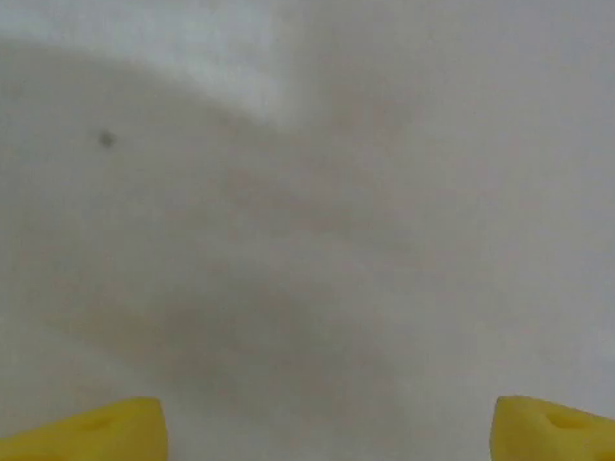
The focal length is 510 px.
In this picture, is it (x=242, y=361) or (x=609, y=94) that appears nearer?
(x=242, y=361)

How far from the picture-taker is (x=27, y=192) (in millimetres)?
93

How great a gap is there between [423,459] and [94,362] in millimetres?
85

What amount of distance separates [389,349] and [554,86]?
8.4 cm

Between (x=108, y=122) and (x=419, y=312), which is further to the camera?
(x=419, y=312)

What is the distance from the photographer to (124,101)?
0.097m

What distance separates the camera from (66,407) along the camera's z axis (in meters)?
0.098

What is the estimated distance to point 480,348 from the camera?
13.5 cm

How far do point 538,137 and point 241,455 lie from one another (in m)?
0.110

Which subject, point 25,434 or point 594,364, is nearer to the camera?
point 25,434

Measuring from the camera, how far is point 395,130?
4.69 inches

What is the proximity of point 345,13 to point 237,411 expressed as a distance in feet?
0.296

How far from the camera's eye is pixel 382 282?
121mm

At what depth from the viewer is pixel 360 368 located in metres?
0.121

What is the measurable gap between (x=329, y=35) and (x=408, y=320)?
0.227 feet

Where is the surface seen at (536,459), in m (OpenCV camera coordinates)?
(0.034, 0.034, 0.075)

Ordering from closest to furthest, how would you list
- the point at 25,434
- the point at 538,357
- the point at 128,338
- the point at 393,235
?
the point at 25,434 < the point at 128,338 < the point at 393,235 < the point at 538,357

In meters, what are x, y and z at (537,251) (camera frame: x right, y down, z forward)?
(0.064, 0.006, 0.139)

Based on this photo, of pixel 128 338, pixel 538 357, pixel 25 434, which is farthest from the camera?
pixel 538 357

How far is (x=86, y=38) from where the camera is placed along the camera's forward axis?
0.308 feet

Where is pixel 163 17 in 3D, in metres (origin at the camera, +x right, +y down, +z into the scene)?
(-0.028, -0.041, 0.098)

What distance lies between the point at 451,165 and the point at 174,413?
0.086m

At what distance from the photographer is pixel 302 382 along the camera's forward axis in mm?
116
